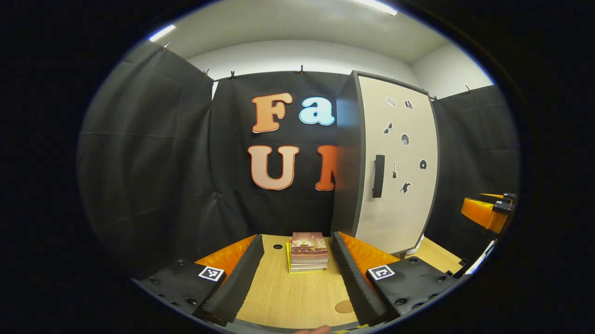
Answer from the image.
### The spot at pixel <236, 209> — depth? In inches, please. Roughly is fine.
Estimated at 40 inches.

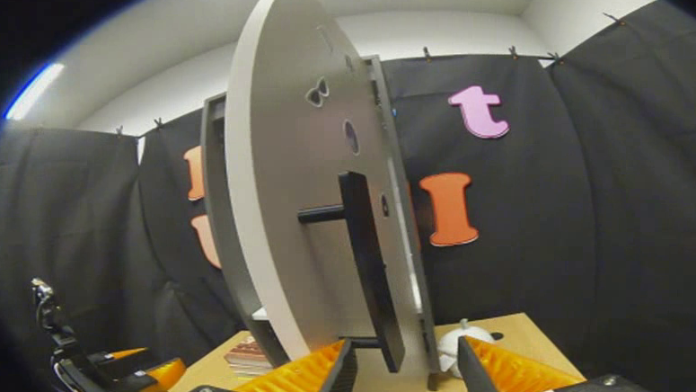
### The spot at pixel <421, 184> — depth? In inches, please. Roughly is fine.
Estimated at 36 inches.

